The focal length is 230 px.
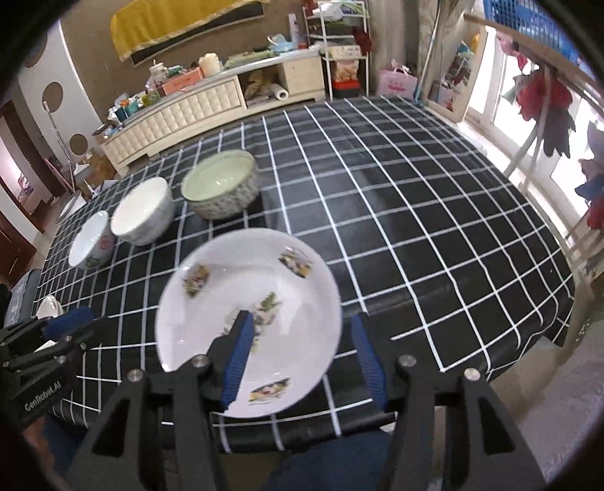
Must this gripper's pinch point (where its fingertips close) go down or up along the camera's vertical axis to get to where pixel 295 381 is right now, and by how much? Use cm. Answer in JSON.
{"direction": "down", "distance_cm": 6.2}

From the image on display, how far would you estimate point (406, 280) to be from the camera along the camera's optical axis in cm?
21.5

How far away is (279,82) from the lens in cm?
144.4

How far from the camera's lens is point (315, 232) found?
26.3cm

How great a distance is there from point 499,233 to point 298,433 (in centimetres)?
32.9

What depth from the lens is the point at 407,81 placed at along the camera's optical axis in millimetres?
1169

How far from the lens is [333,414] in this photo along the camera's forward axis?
0.516ft

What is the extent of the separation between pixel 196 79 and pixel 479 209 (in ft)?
5.398

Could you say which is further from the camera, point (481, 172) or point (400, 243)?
point (481, 172)

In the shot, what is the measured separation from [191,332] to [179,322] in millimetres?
16

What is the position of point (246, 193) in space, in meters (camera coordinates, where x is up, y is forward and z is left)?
(0.073, 0.258, 0.067)

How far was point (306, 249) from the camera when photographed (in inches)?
8.30

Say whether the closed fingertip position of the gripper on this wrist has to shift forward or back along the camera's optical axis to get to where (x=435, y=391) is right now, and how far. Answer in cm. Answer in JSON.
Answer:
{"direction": "back", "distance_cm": 7.0}

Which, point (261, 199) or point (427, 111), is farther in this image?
point (427, 111)

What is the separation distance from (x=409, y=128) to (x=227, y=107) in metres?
1.431

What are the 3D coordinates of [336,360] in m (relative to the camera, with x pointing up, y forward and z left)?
(-0.091, 0.185, -0.029)

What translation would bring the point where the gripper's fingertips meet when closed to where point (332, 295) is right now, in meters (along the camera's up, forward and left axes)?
(0.005, 0.054, -0.022)

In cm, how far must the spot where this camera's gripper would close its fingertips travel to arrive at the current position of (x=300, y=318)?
7.7

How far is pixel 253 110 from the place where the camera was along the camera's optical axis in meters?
1.378

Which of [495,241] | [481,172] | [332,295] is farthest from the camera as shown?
[481,172]

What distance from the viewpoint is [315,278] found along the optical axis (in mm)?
205

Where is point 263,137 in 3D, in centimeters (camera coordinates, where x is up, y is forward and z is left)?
(23.1, 40.4, 7.7)

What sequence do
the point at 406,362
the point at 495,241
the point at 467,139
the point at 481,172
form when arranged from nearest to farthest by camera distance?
the point at 406,362 → the point at 495,241 → the point at 481,172 → the point at 467,139

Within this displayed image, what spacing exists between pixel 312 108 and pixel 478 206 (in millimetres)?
409

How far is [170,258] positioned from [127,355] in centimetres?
14.5

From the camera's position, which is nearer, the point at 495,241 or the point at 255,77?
the point at 495,241

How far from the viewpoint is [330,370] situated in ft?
0.591
